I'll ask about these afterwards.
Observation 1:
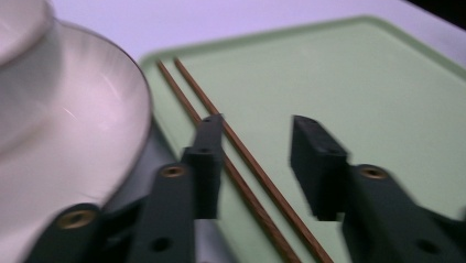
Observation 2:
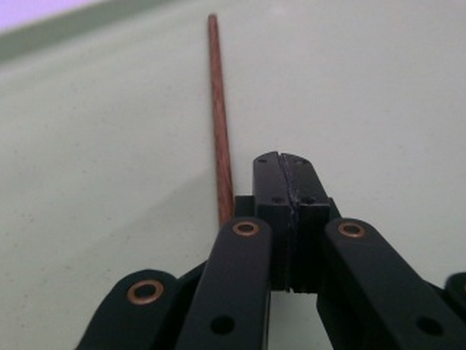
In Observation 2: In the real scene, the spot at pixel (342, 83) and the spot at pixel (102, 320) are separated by 17.6 cm, point to point.
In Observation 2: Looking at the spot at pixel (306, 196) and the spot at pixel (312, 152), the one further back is the spot at pixel (312, 152).
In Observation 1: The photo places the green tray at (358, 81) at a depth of 25.8 cm.
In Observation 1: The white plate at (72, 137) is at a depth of 14.9 cm.
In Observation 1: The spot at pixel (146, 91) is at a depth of 15.2 cm.
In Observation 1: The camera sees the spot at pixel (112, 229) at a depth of 6.1 cm.
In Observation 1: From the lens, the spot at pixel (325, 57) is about 27.6 cm away.
